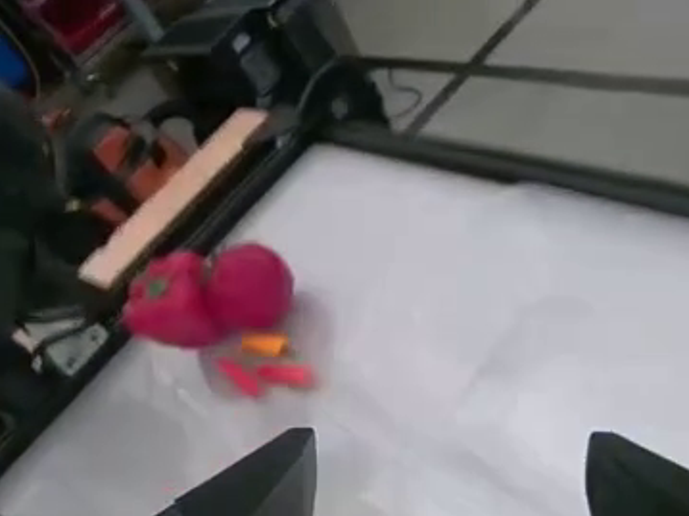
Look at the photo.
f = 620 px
i need the depth for the red pepper at <167, 315>
(Unit: mm) Just the number. Answer: 463
Is the red fruit at <248, 286> less than 870 mm from where the fingers end? Answer: Yes
Lateral offset direction of the red pepper at <167, 315> relative to the TCP: left or right? Answer: left
